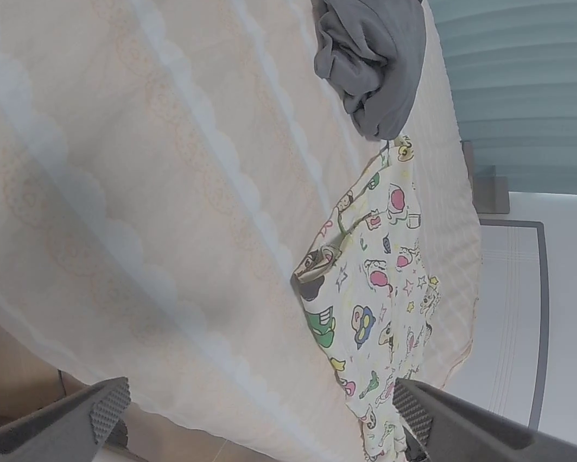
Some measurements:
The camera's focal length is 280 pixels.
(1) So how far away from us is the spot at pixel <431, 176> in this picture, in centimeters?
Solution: 64 cm.
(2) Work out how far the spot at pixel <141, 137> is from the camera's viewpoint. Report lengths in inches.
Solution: 5 in.
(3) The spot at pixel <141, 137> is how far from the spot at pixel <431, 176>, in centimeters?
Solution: 67 cm.
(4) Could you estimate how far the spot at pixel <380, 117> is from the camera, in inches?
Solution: 11 in.
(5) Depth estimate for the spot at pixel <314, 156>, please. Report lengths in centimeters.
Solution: 24 cm.
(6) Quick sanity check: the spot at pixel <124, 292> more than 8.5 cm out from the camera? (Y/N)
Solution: Y.
